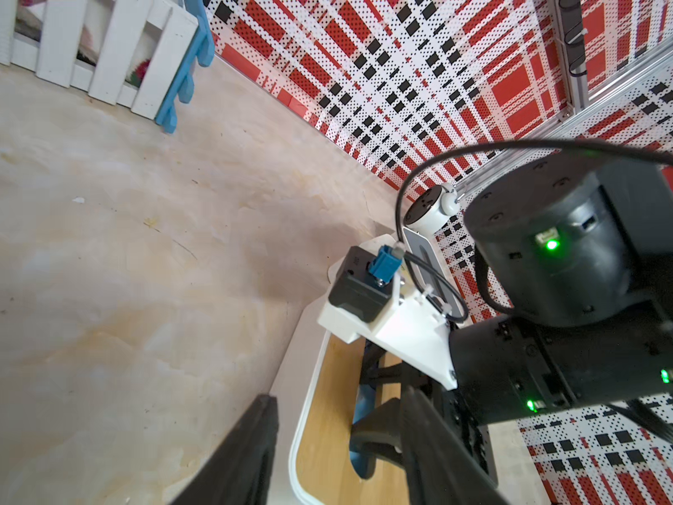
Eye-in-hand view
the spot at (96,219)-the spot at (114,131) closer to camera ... the spot at (96,219)
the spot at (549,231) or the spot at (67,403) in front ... the spot at (549,231)
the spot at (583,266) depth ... 4.6 inches
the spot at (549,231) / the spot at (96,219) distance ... 11.0 inches
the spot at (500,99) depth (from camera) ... 26.6 inches
